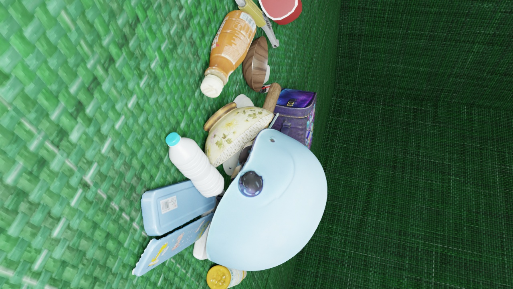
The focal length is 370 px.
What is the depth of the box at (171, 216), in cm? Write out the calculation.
Opposite edges: (132, 273), (215, 197)
True size across the view ≈ 17.5 cm
Apparent size = √((215 − 132)² + (273 − 197)²) = 113 px
Depth = focal length × true size / apparent size = 370 × 17.5 / 113 = 57.3 cm
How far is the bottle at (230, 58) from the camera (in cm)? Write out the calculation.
Opposite edges: (246, 13), (205, 95)
True size across the view ≈ 15.0 cm
Apparent size = √((246 − 205)² + (95 − 13)²) = 92 px
Depth = focal length × true size / apparent size = 370 × 15.0 / 92 = 60.3 cm
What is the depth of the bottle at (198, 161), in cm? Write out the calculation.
Opposite edges: (167, 134), (221, 193)
True size across the view ≈ 11.8 cm
Apparent size = √((221 − 167)² + (193 − 134)²) = 80 px
Depth = focal length × true size / apparent size = 370 × 11.8 / 80 = 54.6 cm
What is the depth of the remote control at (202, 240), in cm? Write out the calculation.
Opposite edges: (217, 197), (200, 260)
True size across the view ≈ 12.5 cm
Apparent size = √((217 − 200)² + (260 − 197)²) = 65 px
Depth = focal length × true size / apparent size = 370 × 12.5 / 65 = 71.2 cm
